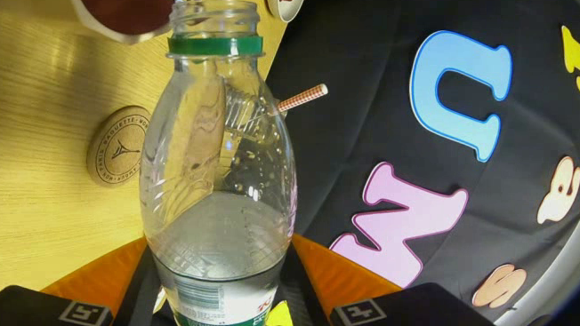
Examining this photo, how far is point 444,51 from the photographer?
0.634 meters

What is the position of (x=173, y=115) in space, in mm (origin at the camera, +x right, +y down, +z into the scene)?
(-37, -17, 87)

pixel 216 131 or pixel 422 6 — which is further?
pixel 422 6

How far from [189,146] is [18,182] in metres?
0.157

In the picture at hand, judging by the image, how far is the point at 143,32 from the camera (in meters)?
0.092

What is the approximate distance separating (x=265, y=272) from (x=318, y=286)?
2.3 cm

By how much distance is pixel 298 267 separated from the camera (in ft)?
0.387

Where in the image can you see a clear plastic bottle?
(218, 170)

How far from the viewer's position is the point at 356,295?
0.096m

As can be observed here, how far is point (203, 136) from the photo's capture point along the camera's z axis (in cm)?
8.8

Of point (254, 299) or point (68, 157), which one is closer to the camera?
point (254, 299)

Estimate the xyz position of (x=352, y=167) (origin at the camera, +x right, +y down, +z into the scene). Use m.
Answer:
(0.147, 0.015, 0.674)

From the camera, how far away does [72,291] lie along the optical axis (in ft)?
0.245

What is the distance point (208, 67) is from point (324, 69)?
64.0cm

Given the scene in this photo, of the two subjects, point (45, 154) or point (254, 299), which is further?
point (45, 154)

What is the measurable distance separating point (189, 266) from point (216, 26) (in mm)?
99

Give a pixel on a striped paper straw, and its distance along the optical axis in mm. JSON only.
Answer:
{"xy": [303, 97], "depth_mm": 349}

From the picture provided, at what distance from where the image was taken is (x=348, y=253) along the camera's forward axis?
2.255 ft

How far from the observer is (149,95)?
0.245m

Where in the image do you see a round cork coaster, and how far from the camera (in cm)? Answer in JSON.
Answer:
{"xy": [116, 146], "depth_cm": 22.1}
